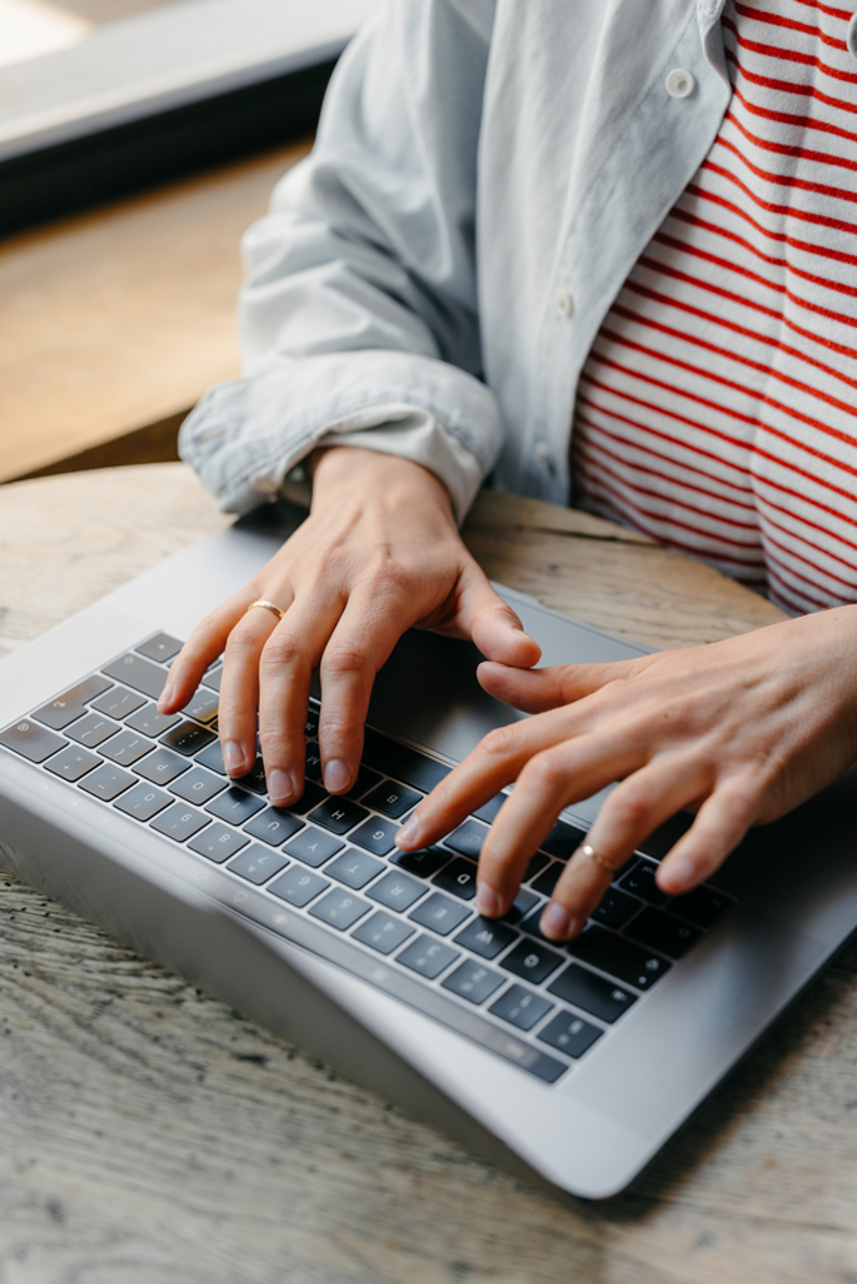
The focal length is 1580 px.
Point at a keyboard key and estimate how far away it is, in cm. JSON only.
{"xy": [619, 958], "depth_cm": 51.4}
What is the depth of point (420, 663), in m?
0.644
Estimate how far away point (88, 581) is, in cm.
74.3
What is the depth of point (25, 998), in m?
0.555
